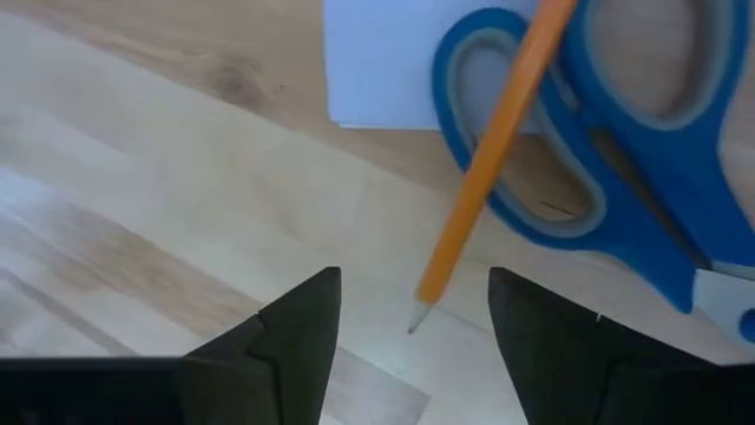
1. If the end effector should aim straight at the blue-handled scissors, what in-plane move is needed?
right by 6.2 cm / up by 3.8 cm
2. Q: lateral offset of the wooden pencil from the end effector's fingertips.
right by 1.9 cm
3. The blue-handled scissors — depth?
~9.5 cm
4. My camera shows the wooden pencil; should I move up or down in this frame to point straight at it?
up
